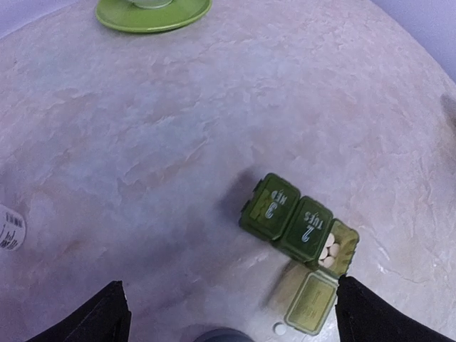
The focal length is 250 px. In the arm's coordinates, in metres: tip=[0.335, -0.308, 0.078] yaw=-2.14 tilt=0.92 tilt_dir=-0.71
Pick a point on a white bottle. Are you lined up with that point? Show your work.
White bottle: at (11, 220)
Going straight down, the gripper lands at: (213, 291)
Offset right in the picture ~ -0.150 m
Offset up in the picture ~ 0.032 m
Picture right, in the arm's axes = (cos(yaw), sin(yaw)) = (cos(-2.14), sin(-2.14)) = (-0.539, -0.842)
Picture up, in the arm's axes = (-sin(yaw), cos(yaw)) = (0.842, -0.539)
Move = offset right * picture right + offset up * picture up = -0.150 * (-0.539, -0.842) + 0.032 * (0.842, -0.539) = (0.108, 0.109) m
New position = tip + move = (0.335, -0.308) + (0.108, 0.109) = (0.443, -0.199) m
Distance to move = sqrt(0.108**2 + 0.109**2) = 0.153 m
Lined up (within 0.02 m)? 0.153 >= 0.02, so no
